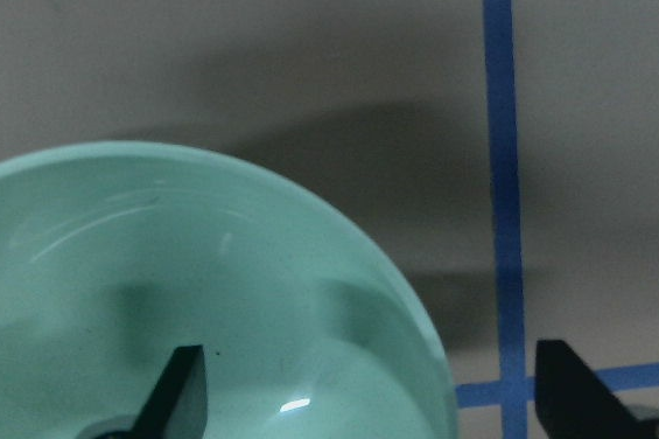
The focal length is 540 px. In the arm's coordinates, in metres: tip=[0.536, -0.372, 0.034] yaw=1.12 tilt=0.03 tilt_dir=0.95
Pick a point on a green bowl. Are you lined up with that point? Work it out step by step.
Green bowl: pixel (100, 257)
Spot straight below the gripper: (361, 329)
Error right in the image ~ -0.085 m
Error up in the image ~ 0.026 m
Image right, in the arm's axes = (cos(yaw), sin(yaw)) = (cos(1.12), sin(1.12)) = (0.436, 0.900)
Image up, in the arm's axes = (-sin(yaw), cos(yaw)) = (-0.900, 0.436)
Move = error right * image right + error up * image up = -0.085 * (0.436, 0.900) + 0.026 * (-0.900, 0.436) = (-0.060, -0.065) m
Goal = tip + move = (0.536, -0.372) + (-0.060, -0.065) = (0.476, -0.437) m
Length of the move = sqrt((-0.060)**2 + (-0.065)**2) = 0.088 m
Lined up (within 0.02 m)? 0.088 >= 0.02, so no
